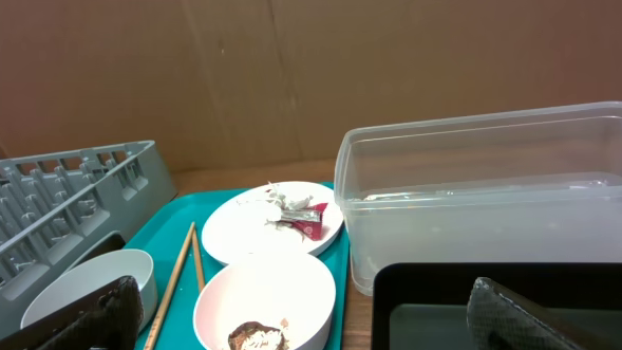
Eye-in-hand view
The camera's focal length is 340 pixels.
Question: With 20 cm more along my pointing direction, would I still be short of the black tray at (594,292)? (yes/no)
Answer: no

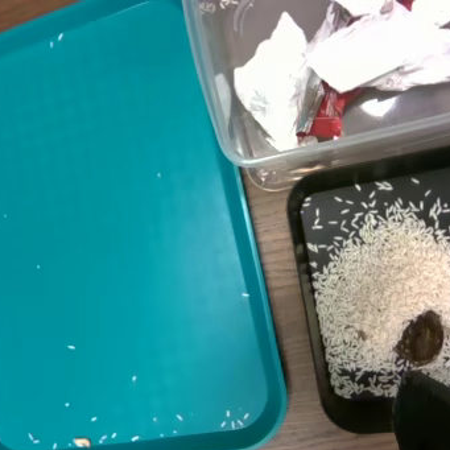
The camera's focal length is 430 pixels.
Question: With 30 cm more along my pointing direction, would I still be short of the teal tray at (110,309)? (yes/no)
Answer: no

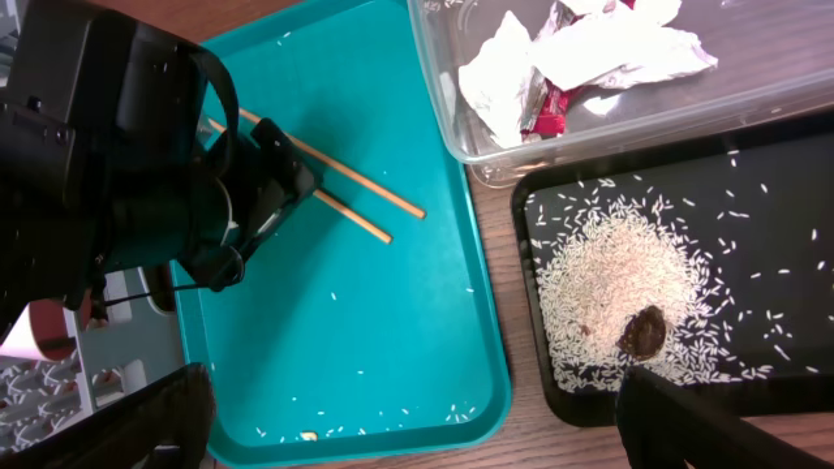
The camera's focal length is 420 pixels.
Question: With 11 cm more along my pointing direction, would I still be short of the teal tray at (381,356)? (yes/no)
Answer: yes

